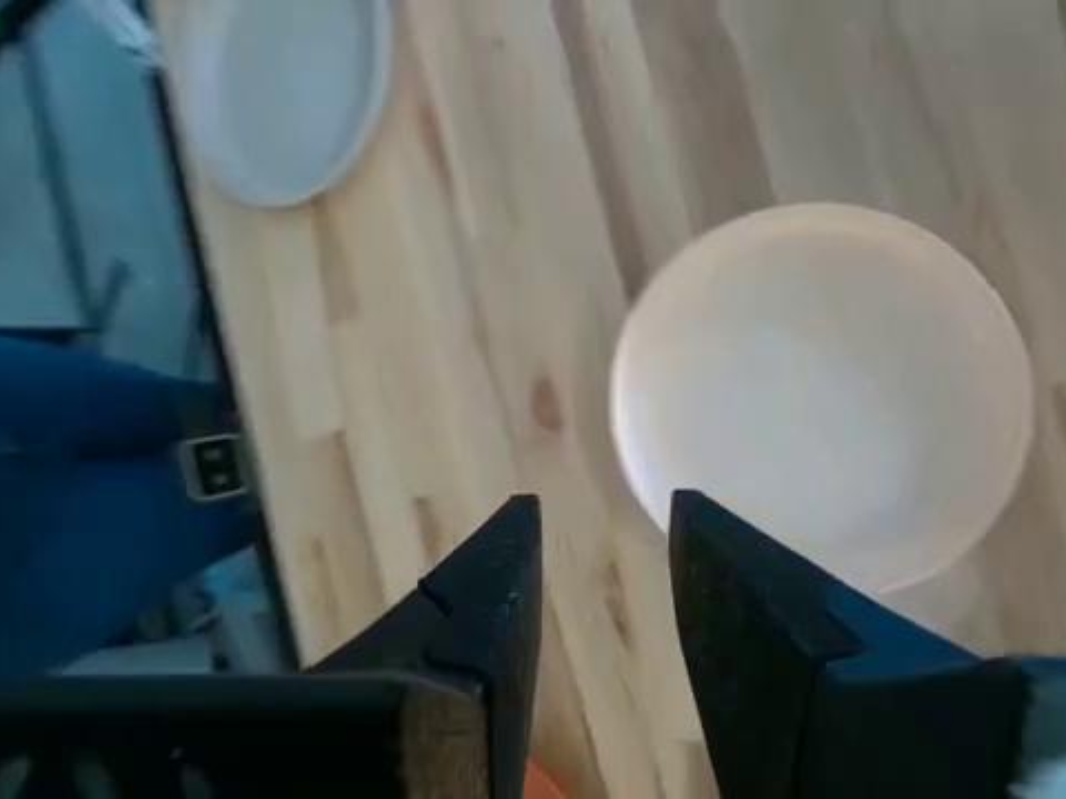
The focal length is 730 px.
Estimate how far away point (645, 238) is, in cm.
38.8
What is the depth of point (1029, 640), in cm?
32.1
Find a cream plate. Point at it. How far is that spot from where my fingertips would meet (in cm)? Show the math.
Where the fingertips would meet: pixel (609, 524), depth: about 10.9 cm
Cream plate: pixel (825, 400), depth: about 35.2 cm
Forward = object depth - fingertip depth = 35.2 - 10.9 = 24.3 cm
Right of the fingertips: about 12.9 cm
Down from the fingertips: about -1.9 cm
Distance = sqrt(forward^2 + right^2 + down^2) = sqrt(24.3^2 + 12.9^2 + (-1.9)^2) = 27.6 cm
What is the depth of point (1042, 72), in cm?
30.1
